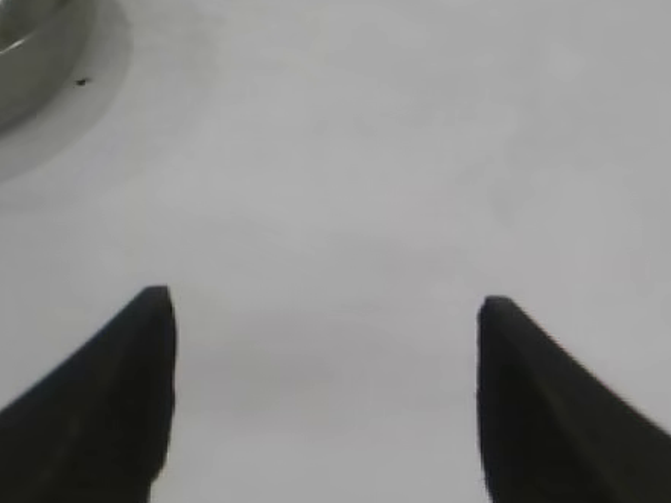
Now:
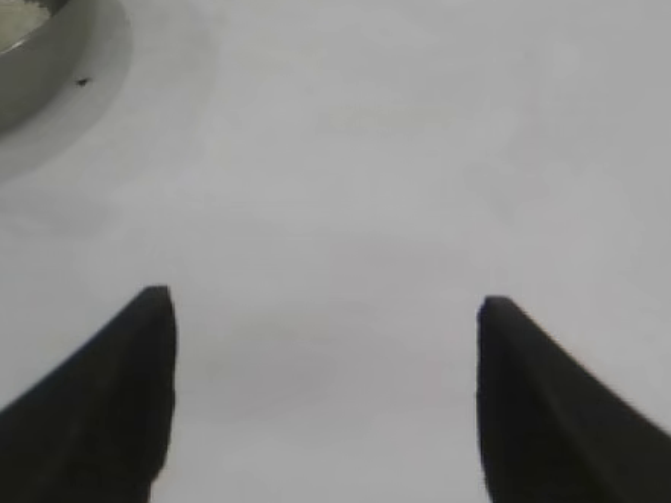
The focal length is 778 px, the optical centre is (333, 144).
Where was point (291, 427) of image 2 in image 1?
[289, 427]
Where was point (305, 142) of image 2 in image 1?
[304, 141]
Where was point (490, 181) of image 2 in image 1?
[490, 181]
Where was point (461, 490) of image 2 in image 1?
[460, 490]
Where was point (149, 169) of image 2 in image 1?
[148, 169]
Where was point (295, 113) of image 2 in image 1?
[295, 113]
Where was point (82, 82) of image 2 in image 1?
[81, 83]
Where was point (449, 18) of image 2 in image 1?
[449, 18]
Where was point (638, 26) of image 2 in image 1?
[638, 26]
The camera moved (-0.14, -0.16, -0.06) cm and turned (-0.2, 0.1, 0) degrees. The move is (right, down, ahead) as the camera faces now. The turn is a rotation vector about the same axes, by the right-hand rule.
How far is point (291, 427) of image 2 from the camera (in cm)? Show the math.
In image 1: (289, 427)
Lens distortion: small
Without the rotation = (289, 427) rotated by (0.2, -0.1, 0) degrees = (288, 424)
Shift in x = 288 - 291 = -3 px, too small to triangulate
Depth ≈ 32.0 cm
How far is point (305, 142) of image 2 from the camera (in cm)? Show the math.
In image 1: (304, 141)
Lens distortion: small
Without the rotation = (304, 141) rotated by (0.2, -0.1, 0) degrees = (303, 138)
Shift in y = 138 - 142 = -4 px, too small to triangulate
Depth ≈ 40.4 cm
